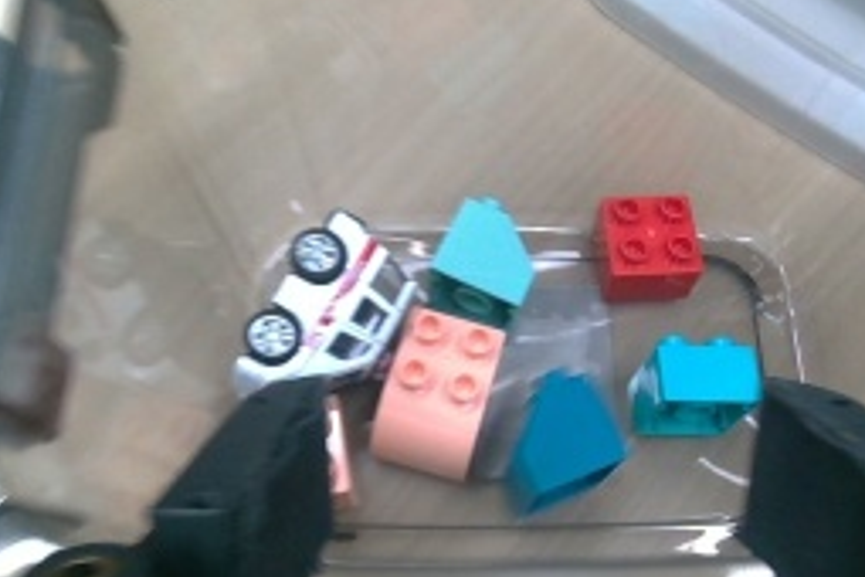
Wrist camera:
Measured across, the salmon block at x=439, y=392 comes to 0.032 m.
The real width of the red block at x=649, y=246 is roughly 0.035 m.
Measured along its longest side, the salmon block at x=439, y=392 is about 0.051 m.
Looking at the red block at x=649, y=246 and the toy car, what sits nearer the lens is the toy car.
